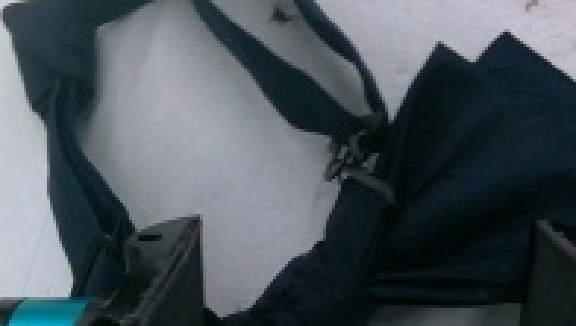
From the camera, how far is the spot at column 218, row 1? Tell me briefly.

Roughly 0.146 m from the viewpoint.

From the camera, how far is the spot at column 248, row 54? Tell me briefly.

Roughly 0.126 m from the viewpoint.

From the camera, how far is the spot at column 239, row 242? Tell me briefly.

Roughly 0.131 m from the viewpoint.

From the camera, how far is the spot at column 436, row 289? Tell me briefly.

Roughly 0.107 m from the viewpoint.

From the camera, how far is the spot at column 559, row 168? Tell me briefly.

Roughly 0.102 m from the viewpoint.

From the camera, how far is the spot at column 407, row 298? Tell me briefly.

Roughly 0.107 m from the viewpoint.

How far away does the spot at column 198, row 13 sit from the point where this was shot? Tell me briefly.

0.139 m, roughly.

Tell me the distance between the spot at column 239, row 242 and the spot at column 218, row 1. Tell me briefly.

roughly 0.054 m

